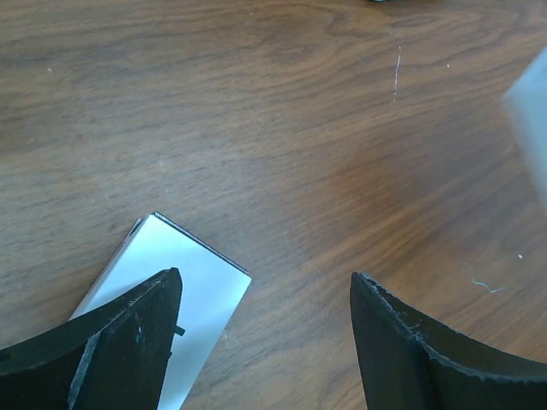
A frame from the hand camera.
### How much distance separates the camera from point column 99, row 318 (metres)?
0.096 m.

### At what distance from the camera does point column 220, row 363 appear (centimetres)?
Approximately 21.2 cm.

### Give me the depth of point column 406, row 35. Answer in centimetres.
It's about 30.0 cm away.

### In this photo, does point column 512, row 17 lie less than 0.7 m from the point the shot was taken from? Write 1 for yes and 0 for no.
1

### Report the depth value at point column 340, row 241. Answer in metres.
About 0.254 m from the camera.

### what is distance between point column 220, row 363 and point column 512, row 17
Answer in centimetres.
39.5 cm or so.

